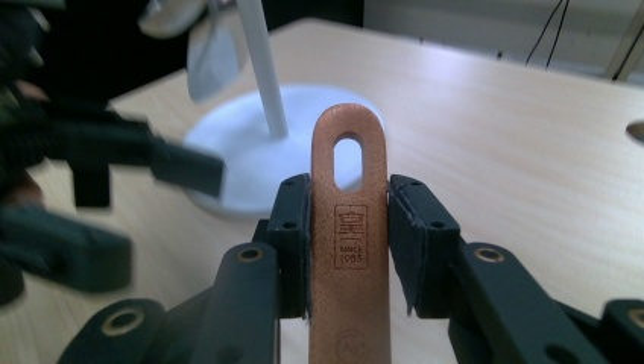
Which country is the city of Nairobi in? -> Kenya
I'd like the distance from the camera to the wooden spatula @ (347,251). Measure in inches. Round it. -> 4 inches
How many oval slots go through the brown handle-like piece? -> There is one oval slot.
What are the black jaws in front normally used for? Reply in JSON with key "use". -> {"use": "gripping and holding objects"}
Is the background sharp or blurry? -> Somewhat blurry
